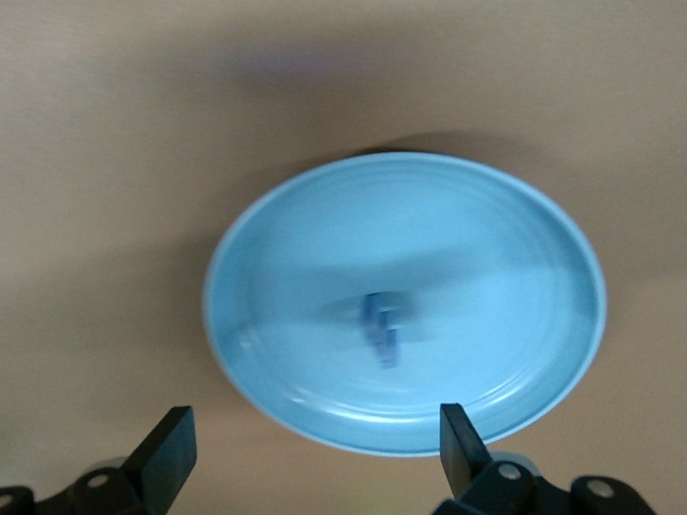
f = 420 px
Input: 300 millimeters wide hole, the sky-blue plate at (516,355) pass or not
(Y/N)
Output: Y
Input: what is distance of the sky-blue plate at (516,355) to the camera
Output: 231 millimeters
Input: Measure how far the dark blue letter at (381,324) and the sky-blue plate at (516,355) are from each other.
Output: 78 millimeters
Input: Depth estimate for the dark blue letter at (381,324), please.
Output: 229 millimeters
